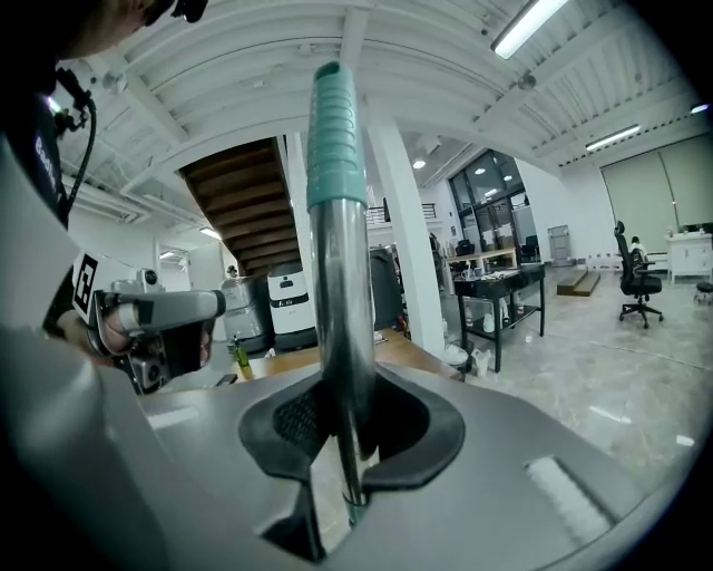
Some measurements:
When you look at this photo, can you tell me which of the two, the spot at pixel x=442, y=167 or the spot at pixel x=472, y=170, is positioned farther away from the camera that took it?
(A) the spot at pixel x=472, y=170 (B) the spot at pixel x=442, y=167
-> B
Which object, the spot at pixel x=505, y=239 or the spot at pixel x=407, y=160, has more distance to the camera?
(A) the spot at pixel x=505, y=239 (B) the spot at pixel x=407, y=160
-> A
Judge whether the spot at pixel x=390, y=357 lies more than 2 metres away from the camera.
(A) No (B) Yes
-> A
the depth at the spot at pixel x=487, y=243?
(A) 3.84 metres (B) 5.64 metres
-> B
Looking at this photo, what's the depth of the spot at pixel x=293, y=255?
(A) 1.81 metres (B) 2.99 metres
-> B
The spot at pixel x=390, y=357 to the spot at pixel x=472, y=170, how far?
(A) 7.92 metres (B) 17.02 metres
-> A
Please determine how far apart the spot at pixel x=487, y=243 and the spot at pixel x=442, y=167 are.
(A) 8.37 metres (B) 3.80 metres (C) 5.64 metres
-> B
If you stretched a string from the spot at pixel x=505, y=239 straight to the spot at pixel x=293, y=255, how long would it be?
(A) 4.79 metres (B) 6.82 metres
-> B
